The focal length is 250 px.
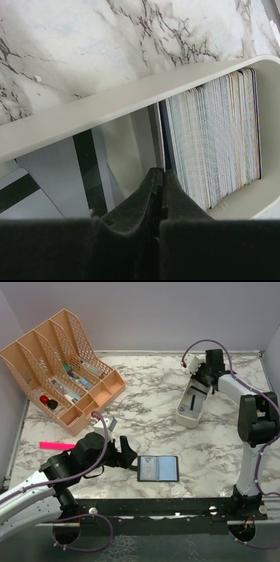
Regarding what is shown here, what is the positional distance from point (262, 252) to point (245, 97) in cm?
14.8

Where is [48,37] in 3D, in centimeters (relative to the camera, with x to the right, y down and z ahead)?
(-5.5, -6.2, 16.2)

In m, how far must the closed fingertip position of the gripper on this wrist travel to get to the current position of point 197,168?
0.024

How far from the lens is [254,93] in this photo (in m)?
0.162

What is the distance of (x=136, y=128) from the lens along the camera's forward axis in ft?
0.639

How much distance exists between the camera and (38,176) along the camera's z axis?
172 millimetres

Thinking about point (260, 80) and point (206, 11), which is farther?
point (206, 11)

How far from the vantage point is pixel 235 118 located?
0.161 metres

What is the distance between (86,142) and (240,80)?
0.111 metres

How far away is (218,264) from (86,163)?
0.161 metres

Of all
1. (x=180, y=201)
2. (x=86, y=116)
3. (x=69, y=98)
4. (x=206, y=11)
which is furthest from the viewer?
(x=206, y=11)

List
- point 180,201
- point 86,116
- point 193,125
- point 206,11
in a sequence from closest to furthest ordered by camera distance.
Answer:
point 180,201 → point 86,116 → point 193,125 → point 206,11

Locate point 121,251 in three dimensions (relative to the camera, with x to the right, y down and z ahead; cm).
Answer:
(-0.3, 2.1, 4.8)

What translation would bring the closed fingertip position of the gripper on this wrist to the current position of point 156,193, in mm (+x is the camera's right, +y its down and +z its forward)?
(-8, 2, -45)

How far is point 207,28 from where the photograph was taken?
20.7 cm

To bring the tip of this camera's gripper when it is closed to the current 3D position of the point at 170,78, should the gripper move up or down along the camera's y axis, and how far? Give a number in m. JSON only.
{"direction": "up", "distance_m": 0.056}

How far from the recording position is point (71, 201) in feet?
0.601

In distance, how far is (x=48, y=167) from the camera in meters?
0.173

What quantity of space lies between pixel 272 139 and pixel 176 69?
0.090 m

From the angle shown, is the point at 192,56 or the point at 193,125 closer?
the point at 193,125

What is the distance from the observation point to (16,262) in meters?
0.032

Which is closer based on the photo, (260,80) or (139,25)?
(260,80)

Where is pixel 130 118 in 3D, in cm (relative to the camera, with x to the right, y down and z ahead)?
(-0.7, -1.6, 19.1)

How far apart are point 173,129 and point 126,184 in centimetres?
7.2

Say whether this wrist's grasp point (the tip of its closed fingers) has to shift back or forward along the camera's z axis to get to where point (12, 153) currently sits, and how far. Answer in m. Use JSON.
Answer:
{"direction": "back", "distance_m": 0.051}

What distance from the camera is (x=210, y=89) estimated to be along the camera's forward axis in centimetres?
14.9

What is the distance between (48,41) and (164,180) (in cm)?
11.3
